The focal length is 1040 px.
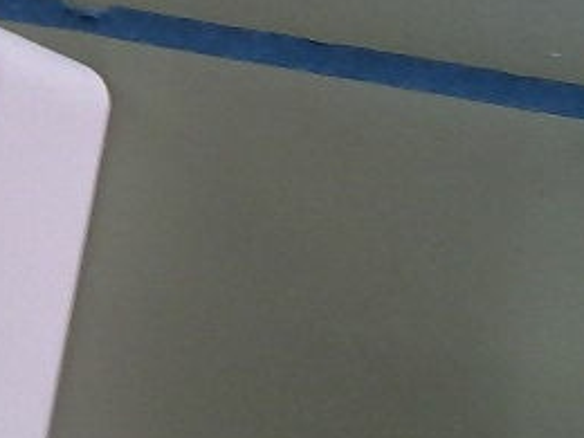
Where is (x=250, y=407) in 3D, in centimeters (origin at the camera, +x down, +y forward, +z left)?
(5.7, 32.4, 1.2)

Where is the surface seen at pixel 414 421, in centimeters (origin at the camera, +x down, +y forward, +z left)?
(6.1, 31.4, -3.7)

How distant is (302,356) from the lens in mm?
320

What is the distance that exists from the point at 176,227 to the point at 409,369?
0.273 ft

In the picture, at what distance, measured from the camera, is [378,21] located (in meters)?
0.309

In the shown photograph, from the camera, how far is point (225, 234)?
0.323m

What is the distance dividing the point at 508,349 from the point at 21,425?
0.140 meters

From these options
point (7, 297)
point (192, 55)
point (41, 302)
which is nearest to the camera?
point (7, 297)

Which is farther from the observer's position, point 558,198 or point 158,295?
point 158,295

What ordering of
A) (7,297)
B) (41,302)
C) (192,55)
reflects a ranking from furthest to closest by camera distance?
(192,55), (41,302), (7,297)

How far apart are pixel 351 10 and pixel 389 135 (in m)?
0.040

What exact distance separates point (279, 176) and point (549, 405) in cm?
10.6

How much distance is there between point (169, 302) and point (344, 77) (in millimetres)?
87

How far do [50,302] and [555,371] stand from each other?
14.7 centimetres

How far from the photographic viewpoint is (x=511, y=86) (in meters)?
0.302

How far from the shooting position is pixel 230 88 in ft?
1.049

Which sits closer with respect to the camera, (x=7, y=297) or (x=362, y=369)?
(x=7, y=297)

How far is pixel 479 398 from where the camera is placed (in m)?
0.309

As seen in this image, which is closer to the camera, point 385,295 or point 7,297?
point 7,297

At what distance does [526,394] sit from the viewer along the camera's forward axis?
0.306 m

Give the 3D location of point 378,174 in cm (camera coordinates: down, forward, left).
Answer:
(-1.3, 31.2, -2.6)

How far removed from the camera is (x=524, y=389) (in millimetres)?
306

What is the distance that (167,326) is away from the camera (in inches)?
12.91
